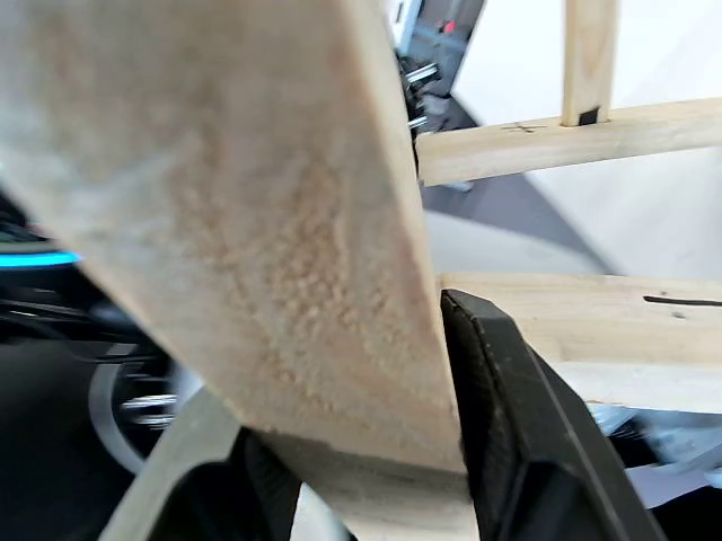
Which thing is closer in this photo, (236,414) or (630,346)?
(236,414)

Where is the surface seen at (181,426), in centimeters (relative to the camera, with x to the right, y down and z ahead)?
(-3.4, 2.5, 6.0)

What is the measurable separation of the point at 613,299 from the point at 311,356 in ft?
0.401

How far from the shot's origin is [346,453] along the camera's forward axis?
0.062m

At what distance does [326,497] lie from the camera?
7.0cm

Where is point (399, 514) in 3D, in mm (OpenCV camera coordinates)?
(5, 48, 73)

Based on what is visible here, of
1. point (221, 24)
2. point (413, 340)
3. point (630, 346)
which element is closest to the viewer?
point (221, 24)

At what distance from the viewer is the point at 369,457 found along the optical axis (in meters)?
0.062

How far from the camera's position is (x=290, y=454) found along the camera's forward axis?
0.063m

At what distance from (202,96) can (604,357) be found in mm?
126

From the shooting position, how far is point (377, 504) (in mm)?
71

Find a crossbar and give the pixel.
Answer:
(563,141)

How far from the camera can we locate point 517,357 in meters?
0.062

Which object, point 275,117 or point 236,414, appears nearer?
point 275,117

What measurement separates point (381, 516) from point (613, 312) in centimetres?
10.4

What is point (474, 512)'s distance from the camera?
0.229 feet

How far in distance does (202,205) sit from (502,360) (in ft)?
0.176

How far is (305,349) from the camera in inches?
2.08
